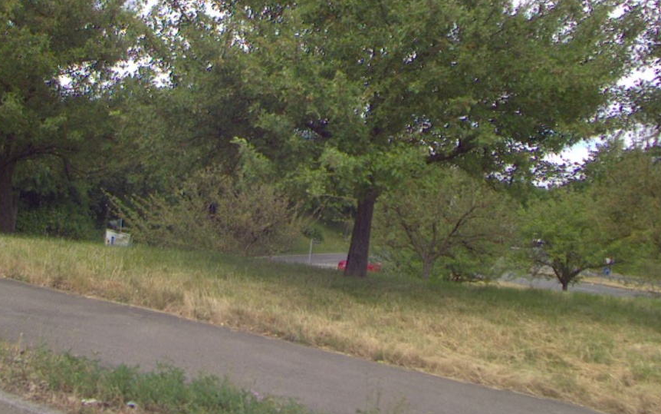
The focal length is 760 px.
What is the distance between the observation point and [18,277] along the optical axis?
8.95m

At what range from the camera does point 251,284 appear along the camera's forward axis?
1023cm

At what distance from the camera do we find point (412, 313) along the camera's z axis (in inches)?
376

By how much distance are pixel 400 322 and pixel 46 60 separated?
7.37m

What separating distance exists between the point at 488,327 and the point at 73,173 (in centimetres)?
1217

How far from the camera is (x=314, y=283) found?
37.2ft

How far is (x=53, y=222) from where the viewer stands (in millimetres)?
46503

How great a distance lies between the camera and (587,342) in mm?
9313

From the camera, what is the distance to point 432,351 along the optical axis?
25.3 feet

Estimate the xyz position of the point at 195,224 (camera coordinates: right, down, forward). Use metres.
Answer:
(-4.78, 0.61, 26.28)

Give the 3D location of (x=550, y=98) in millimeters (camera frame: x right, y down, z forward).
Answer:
(3190, -1548, 11832)

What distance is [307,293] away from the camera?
403 inches

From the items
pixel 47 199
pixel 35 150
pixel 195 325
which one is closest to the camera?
pixel 195 325

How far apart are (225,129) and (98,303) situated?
3.47 metres

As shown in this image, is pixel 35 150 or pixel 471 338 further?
pixel 35 150

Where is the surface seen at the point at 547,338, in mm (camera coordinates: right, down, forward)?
(2516, 1488, 9455)

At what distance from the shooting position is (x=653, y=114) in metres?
12.3

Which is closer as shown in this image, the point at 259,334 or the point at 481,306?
the point at 259,334

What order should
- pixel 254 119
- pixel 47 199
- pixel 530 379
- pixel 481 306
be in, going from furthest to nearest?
pixel 47 199
pixel 481 306
pixel 254 119
pixel 530 379

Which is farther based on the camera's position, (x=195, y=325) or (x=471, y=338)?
(x=471, y=338)

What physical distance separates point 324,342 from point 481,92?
425 centimetres

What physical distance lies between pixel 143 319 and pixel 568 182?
26.7 feet

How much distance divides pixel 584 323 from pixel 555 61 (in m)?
3.57
